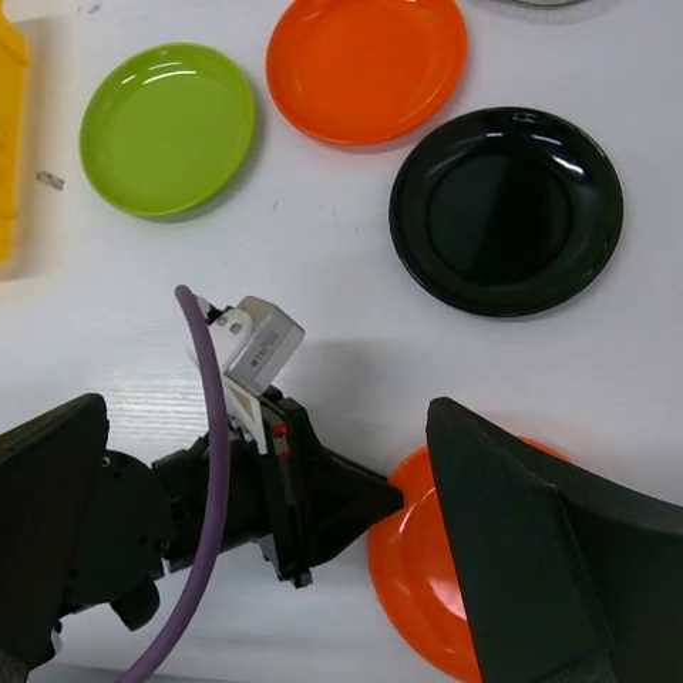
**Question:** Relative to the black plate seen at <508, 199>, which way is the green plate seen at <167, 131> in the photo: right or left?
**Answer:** left

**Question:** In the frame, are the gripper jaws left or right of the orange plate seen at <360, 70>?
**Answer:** left

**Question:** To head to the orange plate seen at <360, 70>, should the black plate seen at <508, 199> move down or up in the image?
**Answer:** up

